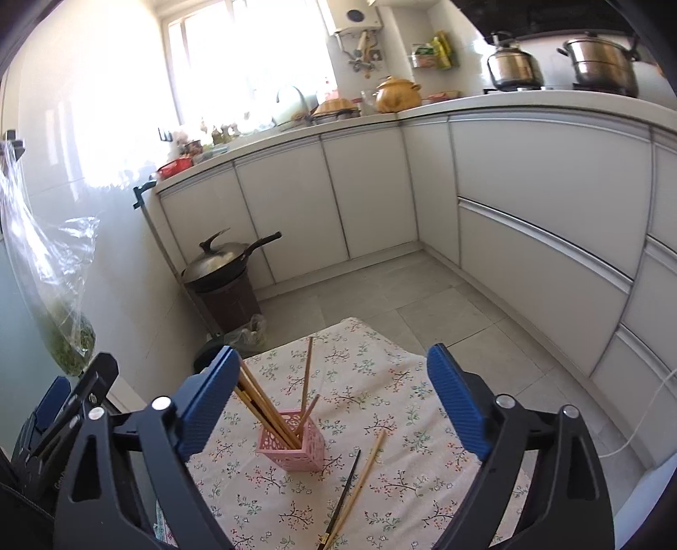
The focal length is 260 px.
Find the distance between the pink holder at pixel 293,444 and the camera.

34.1 centimetres

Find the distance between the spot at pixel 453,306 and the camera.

97.9 centimetres

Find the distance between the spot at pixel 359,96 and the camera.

139.0 centimetres

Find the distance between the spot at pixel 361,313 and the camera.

109.9 centimetres

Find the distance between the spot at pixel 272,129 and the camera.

141.2 centimetres

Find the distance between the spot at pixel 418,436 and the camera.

35.5 centimetres

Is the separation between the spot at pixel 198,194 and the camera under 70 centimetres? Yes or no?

no

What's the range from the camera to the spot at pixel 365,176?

115.7 centimetres

